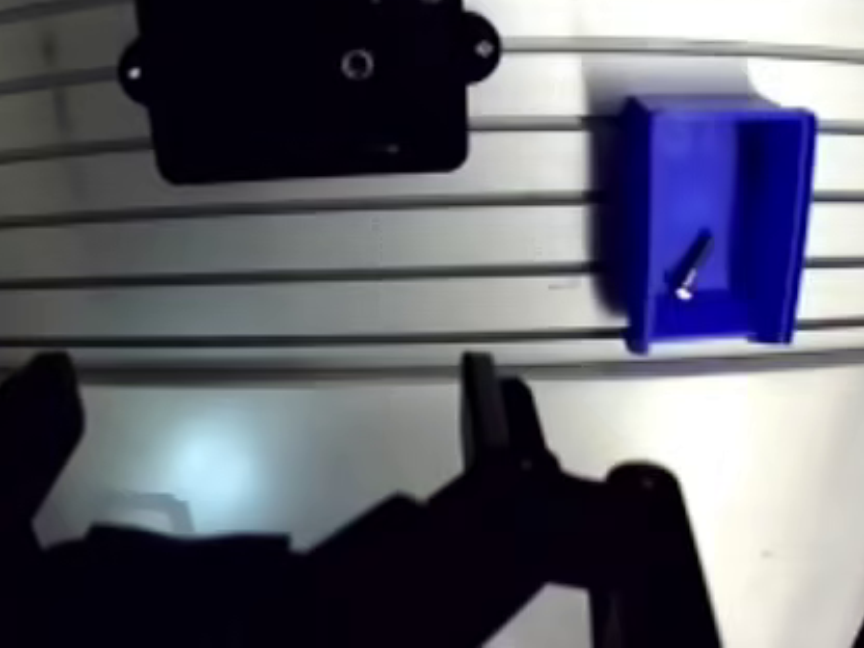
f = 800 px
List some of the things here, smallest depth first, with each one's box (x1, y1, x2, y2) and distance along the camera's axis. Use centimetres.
1. metal bolt: [341, 48, 376, 81]; 47.3 cm
2. blue plastic bin: [617, 100, 816, 353]; 50.1 cm
3. metal bolt: [673, 231, 714, 301]; 50.9 cm

